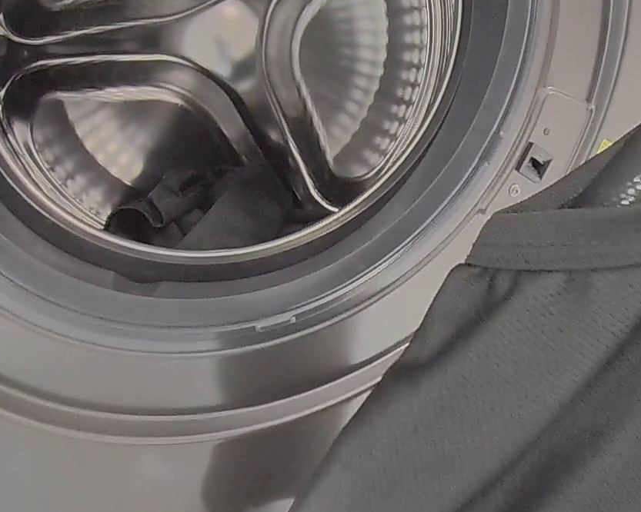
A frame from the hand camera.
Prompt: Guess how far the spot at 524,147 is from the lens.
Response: 22.6 centimeters

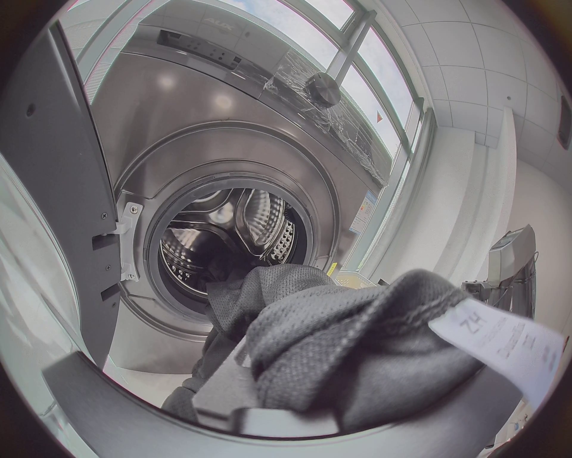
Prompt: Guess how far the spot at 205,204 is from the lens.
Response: 45.3 centimeters

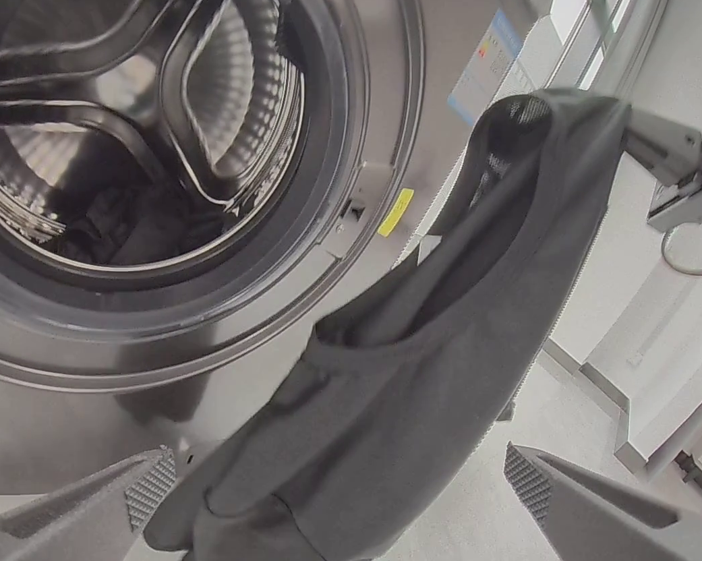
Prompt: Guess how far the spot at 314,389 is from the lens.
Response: 18.8 centimeters

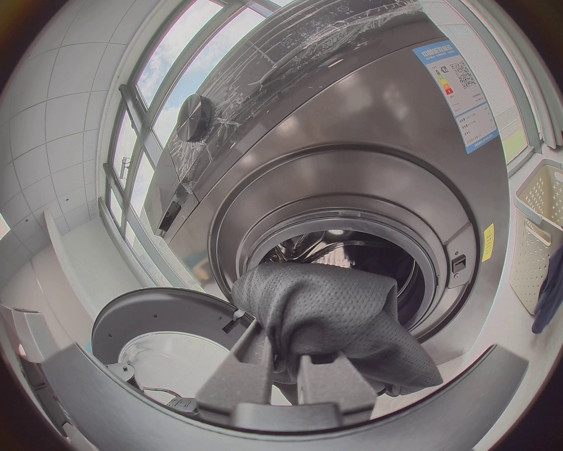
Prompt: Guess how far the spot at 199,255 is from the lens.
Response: 27.8 centimeters

